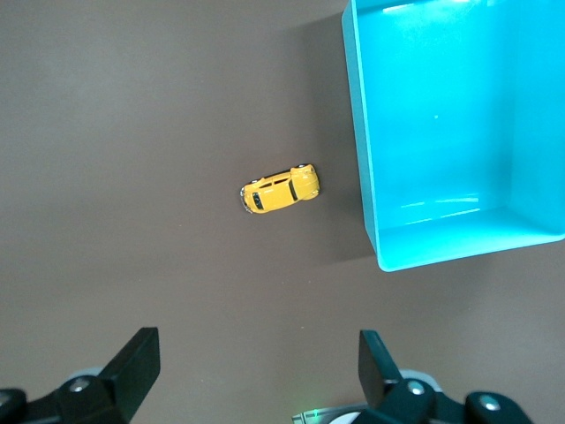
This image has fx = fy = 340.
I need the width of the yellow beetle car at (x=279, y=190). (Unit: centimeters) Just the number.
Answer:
4.7
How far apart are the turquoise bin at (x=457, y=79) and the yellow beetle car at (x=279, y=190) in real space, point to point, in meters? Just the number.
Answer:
0.275
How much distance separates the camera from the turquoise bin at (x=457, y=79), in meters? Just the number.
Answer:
0.445
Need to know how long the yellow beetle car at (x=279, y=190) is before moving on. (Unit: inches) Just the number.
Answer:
4.3
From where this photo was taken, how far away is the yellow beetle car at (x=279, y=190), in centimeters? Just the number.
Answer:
45.4
